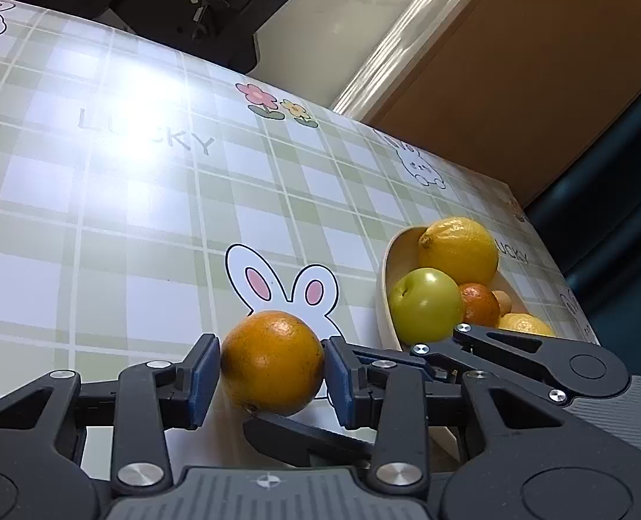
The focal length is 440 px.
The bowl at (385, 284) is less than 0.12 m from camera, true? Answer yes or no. No.
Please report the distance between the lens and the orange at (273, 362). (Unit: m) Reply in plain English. From where the picture was taken, the orange at (273, 362) is about 0.140 m away.
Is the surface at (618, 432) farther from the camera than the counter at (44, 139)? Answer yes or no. No.
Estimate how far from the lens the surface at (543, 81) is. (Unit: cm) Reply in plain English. The camera is separated from the surface at (543, 81) by 56.5 cm.
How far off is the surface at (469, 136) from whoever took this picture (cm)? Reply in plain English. The camera is separated from the surface at (469, 136) by 64.9 cm.
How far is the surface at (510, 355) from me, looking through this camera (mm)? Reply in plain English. The depth of the surface at (510, 355) is 172 mm.
